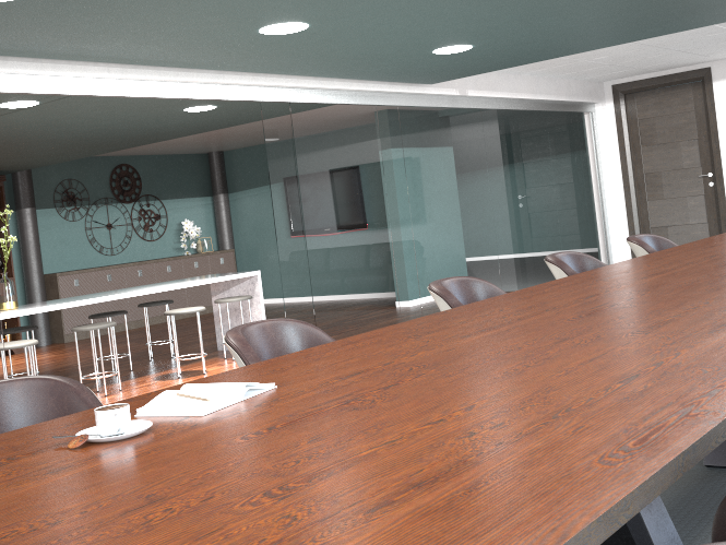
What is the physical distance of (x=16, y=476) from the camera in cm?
162

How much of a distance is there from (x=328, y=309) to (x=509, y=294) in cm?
296

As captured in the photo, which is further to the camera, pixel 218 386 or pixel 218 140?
pixel 218 140

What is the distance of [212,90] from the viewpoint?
19.0ft

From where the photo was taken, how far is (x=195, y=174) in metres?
13.6

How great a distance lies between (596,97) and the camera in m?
10.2

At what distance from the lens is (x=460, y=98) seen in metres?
8.10

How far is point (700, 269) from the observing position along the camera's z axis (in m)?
3.86

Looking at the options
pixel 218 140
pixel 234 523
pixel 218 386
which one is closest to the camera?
pixel 234 523

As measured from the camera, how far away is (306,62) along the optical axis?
5806 millimetres

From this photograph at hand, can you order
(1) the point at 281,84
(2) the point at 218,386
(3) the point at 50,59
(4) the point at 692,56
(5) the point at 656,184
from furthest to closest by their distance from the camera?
(5) the point at 656,184 > (4) the point at 692,56 > (1) the point at 281,84 > (3) the point at 50,59 > (2) the point at 218,386

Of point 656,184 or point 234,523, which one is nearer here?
point 234,523

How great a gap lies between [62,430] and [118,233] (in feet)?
35.5

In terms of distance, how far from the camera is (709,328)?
2.35m

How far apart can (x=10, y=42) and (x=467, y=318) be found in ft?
8.31

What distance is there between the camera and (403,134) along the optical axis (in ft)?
24.4

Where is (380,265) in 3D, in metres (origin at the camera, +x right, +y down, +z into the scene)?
(0.13, -0.05, 7.09)

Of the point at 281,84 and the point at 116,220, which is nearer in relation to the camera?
the point at 281,84

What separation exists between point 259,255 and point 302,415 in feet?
39.0

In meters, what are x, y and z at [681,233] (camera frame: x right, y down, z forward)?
(3.30, -0.41, 10.11)

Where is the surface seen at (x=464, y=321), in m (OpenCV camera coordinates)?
(0.32, 0.15, 3.04)

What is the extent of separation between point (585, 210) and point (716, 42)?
2.30 meters

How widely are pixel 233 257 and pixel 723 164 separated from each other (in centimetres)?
669
